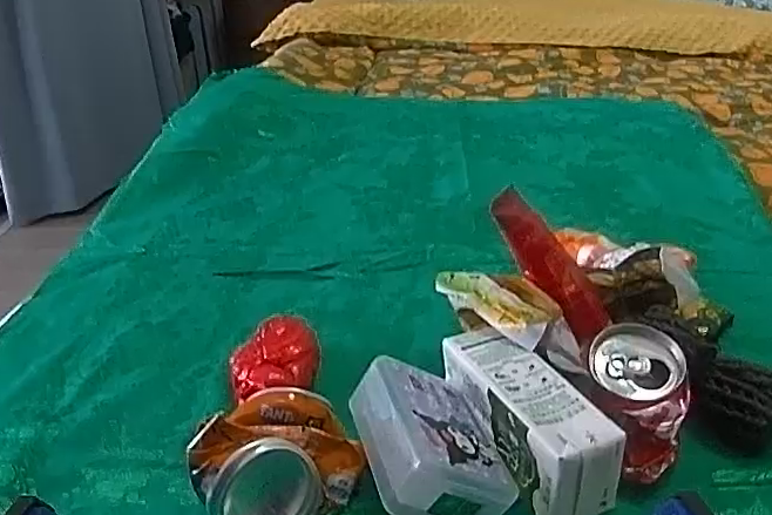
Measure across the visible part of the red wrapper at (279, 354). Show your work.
True size: about 5.6 cm
Edge pixels: (227, 366), (319, 346)
Size in pixels = sqrt((319 - 227)^2 + (366 - 346)^2) = 94 px
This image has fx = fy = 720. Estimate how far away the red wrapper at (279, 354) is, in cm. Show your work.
Depth = focal length * true size / size in pixels = 720 * 5.6 / 94 = 42.9 cm
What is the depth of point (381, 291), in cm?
53.2
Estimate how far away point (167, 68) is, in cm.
208.9
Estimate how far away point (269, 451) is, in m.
0.32
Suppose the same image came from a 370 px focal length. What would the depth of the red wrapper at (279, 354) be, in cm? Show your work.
Depth = focal length * true size / size in pixels = 370 * 5.6 / 94 = 22.0 cm
